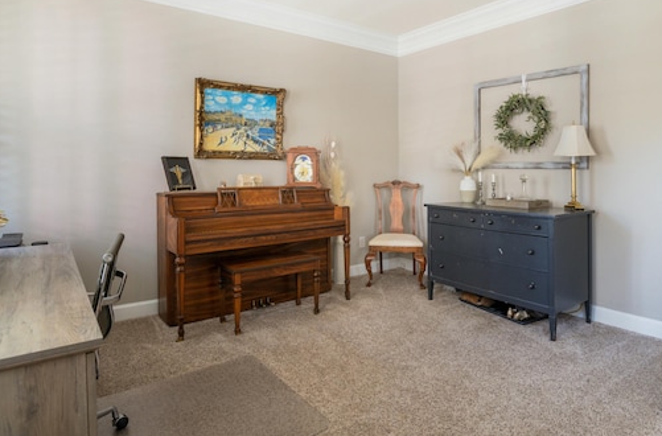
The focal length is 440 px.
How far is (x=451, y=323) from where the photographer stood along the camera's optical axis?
340 cm

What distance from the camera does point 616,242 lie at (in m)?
3.24

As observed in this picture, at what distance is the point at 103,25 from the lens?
10.8 ft

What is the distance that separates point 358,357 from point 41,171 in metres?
2.55

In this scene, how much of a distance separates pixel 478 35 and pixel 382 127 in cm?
139

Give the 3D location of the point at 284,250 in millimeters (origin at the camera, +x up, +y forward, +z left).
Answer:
(-285, 3960, 408)

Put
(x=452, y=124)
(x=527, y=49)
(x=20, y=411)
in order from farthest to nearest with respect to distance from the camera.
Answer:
(x=452, y=124) > (x=527, y=49) > (x=20, y=411)

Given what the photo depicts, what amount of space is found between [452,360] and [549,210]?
142 centimetres

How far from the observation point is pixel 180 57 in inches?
142

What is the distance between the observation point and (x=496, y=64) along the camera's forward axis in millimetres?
3947

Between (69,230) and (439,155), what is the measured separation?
11.2 feet

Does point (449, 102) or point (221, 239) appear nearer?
point (221, 239)

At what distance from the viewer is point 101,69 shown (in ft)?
10.9

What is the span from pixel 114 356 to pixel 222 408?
41.2 inches

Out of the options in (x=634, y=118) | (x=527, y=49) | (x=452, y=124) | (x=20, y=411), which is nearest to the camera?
(x=20, y=411)

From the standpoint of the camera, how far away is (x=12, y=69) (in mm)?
3037

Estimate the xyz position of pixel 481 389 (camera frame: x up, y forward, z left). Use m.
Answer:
(-0.93, 2.40, -0.83)

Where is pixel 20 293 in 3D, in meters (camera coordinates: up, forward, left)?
(-0.27, 1.67, 1.13)

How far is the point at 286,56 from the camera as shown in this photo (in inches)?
164

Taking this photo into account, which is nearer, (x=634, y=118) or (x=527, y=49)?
(x=634, y=118)

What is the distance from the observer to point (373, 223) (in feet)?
16.3

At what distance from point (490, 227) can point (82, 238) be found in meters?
3.09

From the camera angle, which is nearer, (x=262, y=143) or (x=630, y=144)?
(x=630, y=144)
